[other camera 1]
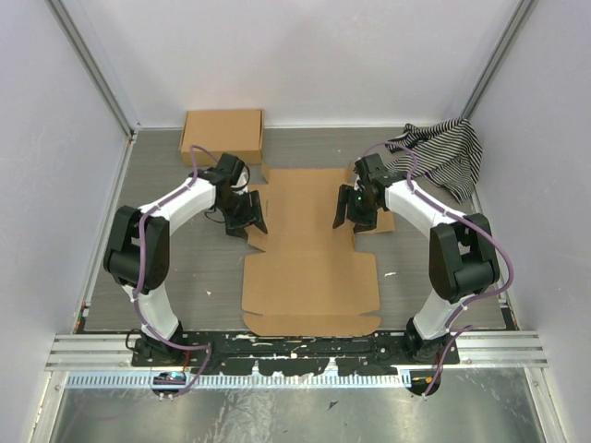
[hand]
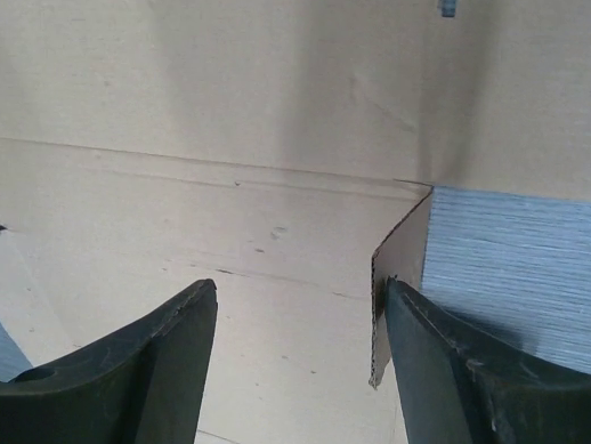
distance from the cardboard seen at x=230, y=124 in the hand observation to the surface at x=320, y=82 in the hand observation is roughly 45 millimetres
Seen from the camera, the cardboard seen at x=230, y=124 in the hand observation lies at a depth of 191 millimetres.
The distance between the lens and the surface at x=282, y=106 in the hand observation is 179 millimetres.
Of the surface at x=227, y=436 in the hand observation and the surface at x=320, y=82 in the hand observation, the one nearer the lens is the surface at x=320, y=82 in the hand observation.
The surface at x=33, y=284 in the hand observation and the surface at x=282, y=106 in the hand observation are 253 millimetres apart.
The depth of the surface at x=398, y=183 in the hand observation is 178 millimetres.
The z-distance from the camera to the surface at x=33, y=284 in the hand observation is 325 millimetres.
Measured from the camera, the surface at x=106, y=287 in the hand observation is 293 millimetres away.
